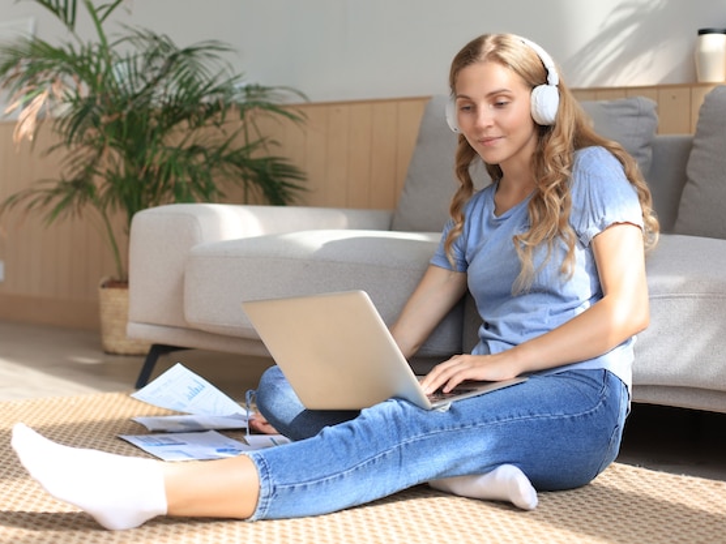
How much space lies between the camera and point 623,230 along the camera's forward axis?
1821 mm

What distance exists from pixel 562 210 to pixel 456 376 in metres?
0.33

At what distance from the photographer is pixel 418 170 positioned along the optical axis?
321 centimetres

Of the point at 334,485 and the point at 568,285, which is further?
the point at 568,285

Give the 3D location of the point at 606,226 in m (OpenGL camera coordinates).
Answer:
(0.38, 0.07, -1.82)

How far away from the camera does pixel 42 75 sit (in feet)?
13.1

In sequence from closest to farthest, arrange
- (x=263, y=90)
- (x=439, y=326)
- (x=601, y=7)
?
1. (x=439, y=326)
2. (x=601, y=7)
3. (x=263, y=90)

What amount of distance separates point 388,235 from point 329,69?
4.88 ft

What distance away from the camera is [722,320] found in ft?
6.50

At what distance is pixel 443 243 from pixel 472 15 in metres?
1.71

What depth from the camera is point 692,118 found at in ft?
10.3

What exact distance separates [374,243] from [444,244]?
452 mm

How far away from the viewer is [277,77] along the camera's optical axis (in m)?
4.14

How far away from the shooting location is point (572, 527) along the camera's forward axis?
1.63 metres

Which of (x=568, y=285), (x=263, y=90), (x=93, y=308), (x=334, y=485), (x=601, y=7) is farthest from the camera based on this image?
(x=93, y=308)

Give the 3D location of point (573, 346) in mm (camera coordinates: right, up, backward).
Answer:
(321, -113, -1761)

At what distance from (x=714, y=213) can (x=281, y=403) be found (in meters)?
1.18

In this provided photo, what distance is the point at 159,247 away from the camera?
2891 millimetres

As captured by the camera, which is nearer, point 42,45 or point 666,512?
point 666,512

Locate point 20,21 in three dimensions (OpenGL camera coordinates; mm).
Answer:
(-1494, 1093, -5066)

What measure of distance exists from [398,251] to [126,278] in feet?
6.03

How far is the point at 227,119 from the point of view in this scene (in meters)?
4.21
